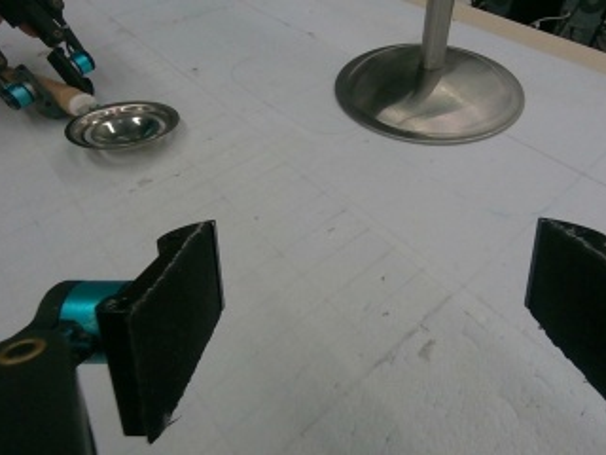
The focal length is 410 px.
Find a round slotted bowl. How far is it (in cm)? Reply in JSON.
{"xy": [122, 124], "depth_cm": 29.2}
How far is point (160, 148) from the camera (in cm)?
28.5
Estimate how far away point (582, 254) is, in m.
0.082
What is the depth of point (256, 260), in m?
0.218
